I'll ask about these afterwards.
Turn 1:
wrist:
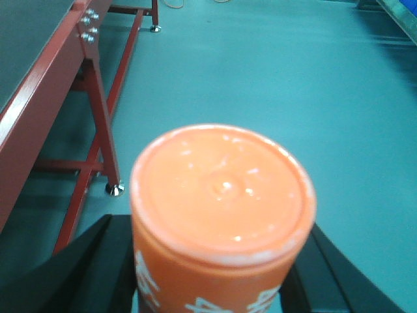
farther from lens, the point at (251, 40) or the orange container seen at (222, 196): the point at (251, 40)
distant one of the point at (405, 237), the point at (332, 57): the point at (332, 57)
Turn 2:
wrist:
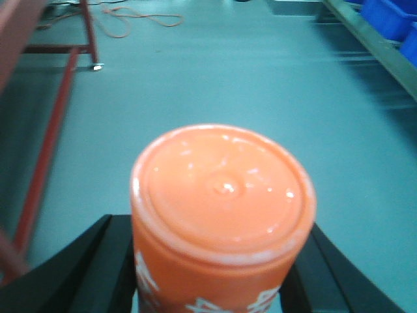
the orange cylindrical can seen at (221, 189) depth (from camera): 9.8cm
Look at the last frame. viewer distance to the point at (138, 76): 198.4cm
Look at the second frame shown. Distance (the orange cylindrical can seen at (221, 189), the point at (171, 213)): 1.7cm
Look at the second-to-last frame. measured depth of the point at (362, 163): 155.2cm
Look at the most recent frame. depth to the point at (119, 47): 220.5cm
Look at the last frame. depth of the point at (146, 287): 10.4cm
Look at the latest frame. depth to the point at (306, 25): 255.9cm
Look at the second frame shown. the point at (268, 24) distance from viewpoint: 255.2cm
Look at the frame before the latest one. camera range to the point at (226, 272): 8.0cm
